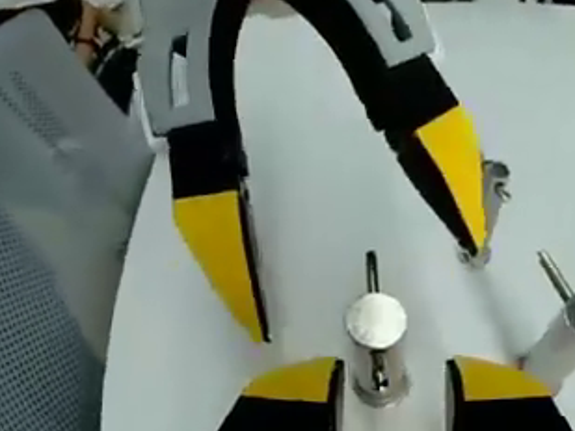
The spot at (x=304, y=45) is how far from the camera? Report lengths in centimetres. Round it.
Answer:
~42 centimetres
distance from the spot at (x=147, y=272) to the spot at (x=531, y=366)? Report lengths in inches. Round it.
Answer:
~8 inches
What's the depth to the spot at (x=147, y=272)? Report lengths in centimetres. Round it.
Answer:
~23 centimetres
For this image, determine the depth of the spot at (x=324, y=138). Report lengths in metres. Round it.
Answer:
~0.29 metres
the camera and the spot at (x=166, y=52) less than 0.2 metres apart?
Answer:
yes
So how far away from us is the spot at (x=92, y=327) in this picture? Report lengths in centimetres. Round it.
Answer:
~23 centimetres
